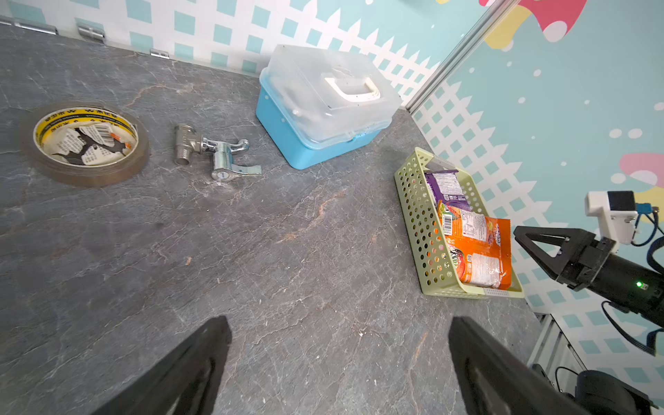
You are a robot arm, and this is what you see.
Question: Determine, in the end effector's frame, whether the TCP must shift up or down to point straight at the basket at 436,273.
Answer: down

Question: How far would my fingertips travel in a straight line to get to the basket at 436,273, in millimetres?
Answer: ~359 millimetres

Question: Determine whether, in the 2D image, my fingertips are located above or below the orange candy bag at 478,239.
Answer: below

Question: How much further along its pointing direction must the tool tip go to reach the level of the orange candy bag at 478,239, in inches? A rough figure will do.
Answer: ~12 inches

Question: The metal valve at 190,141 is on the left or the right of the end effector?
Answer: left

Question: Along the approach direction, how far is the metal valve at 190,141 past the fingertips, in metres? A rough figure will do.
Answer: ~0.25 metres

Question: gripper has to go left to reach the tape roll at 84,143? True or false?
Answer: true

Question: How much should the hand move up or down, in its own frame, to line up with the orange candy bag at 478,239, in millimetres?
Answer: 172 millimetres down

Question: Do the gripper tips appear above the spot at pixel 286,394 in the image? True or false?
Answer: true

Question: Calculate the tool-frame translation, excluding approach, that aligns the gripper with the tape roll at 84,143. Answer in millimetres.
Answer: 278 millimetres left / 25 millimetres up

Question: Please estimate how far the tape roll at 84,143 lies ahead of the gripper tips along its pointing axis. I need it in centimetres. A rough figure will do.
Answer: ~19 centimetres

